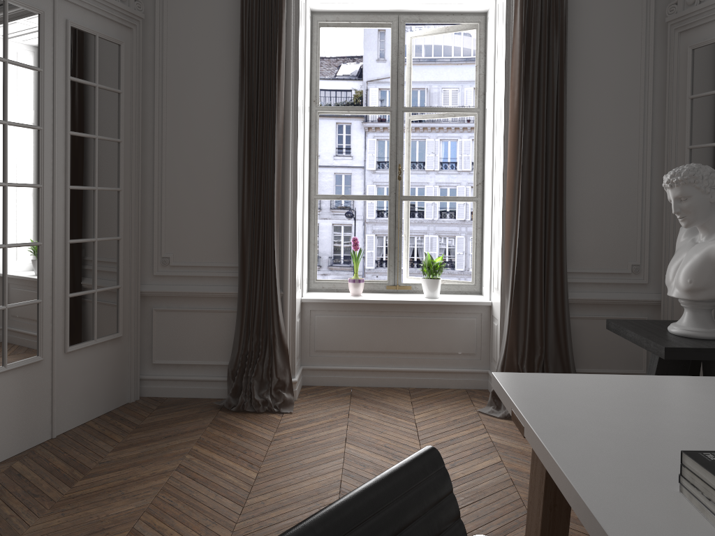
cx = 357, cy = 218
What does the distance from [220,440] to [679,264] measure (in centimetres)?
280

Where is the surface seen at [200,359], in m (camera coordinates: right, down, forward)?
(-1.15, 1.03, 4.51)

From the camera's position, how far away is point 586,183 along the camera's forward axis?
4428 mm

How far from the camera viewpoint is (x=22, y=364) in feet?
11.3

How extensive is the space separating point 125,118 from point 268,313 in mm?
1681

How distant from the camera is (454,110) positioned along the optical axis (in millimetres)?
5089

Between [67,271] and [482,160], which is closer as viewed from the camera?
[67,271]

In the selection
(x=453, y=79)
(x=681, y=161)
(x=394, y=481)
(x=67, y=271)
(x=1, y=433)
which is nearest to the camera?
(x=394, y=481)

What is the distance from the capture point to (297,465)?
335 centimetres

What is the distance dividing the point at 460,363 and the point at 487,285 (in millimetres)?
650

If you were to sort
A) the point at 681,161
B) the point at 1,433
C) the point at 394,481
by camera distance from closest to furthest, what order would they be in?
the point at 394,481, the point at 1,433, the point at 681,161

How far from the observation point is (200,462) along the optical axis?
11.1 feet

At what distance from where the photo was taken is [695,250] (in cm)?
325

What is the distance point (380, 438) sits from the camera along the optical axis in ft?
12.3

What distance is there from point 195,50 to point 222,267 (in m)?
1.59

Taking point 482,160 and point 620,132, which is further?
point 482,160

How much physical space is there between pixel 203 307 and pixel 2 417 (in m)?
1.48

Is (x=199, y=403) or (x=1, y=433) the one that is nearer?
(x=1, y=433)

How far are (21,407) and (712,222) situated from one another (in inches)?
154

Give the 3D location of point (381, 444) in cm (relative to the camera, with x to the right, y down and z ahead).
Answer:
(14, 135, 366)

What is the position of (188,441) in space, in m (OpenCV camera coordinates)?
(-1.00, 1.33, 3.67)

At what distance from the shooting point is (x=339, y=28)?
794 centimetres

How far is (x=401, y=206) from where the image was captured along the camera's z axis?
16.8 feet
